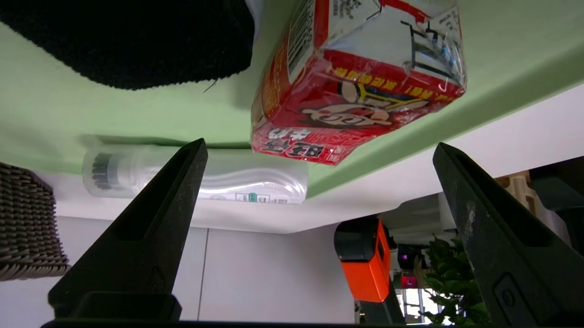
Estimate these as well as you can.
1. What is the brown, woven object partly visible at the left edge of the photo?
A wicker basket
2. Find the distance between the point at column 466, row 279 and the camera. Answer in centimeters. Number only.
277
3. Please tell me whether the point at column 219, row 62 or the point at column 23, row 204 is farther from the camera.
point at column 23, row 204
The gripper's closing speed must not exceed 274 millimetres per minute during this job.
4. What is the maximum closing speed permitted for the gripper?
The maximum permitted closing speed is 274 millimetres per minute.
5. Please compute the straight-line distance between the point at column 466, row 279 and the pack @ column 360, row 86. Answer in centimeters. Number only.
331
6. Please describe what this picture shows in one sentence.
A robot gripper's two dark fingers frame a pale green surface holding several items, including a shiny red package, a clear cylindrical container and a black fuzzy item, with part of a woven object at the edge of the view.
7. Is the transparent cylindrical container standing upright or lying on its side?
Lying on its side
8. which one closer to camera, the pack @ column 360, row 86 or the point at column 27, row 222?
pack @ column 360, row 86
